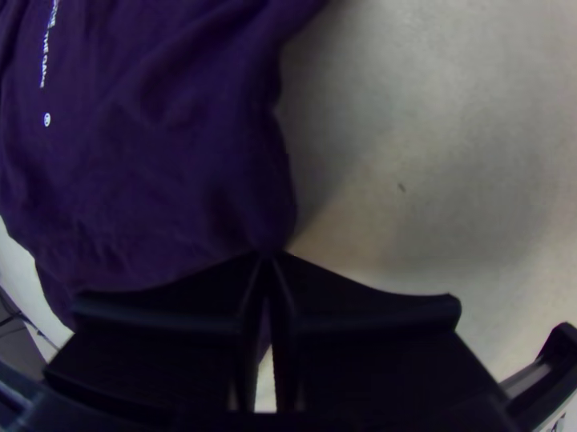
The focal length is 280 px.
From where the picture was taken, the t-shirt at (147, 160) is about 11.2 cm away.
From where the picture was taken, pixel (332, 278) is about 6.8 cm away.
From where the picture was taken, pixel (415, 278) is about 10.5 cm away.
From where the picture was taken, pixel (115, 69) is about 10.0 cm away.
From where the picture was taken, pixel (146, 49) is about 9.2 cm away.
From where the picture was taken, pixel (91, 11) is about 8.9 cm away.
